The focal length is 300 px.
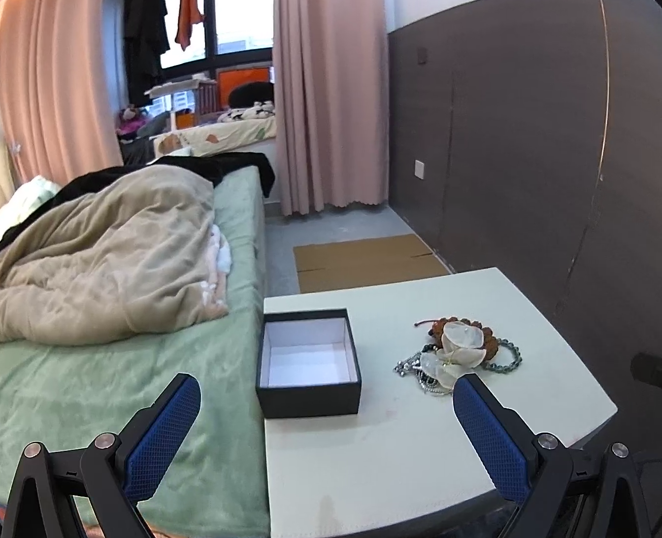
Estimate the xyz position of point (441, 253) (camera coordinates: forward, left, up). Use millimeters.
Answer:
(1406, -536, 77)

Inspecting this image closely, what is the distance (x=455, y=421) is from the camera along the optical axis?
0.930ft

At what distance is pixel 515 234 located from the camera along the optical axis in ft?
2.878

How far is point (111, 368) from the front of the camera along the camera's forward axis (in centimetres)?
34.6

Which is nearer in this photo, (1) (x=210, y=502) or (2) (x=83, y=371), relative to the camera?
(1) (x=210, y=502)

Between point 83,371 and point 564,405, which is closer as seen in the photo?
point 564,405

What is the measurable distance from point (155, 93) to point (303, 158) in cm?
107.1

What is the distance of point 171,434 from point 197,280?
451 millimetres

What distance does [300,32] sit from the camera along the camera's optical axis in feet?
4.148

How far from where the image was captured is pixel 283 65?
1354mm

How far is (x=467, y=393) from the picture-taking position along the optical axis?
0.302 feet

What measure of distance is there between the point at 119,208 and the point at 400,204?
1.574 meters

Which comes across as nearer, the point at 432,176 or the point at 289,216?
the point at 432,176

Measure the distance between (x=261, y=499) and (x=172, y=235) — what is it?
0.525 metres

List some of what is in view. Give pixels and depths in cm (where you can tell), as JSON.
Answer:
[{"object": "white tabletop", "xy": [372, 462], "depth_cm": 25.2}, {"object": "green bed", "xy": [52, 388]}]

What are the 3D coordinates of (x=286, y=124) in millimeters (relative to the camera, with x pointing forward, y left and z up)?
(1541, 240, 803)

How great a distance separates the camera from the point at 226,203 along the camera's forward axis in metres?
0.928

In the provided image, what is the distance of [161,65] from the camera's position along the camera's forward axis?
1.665 m
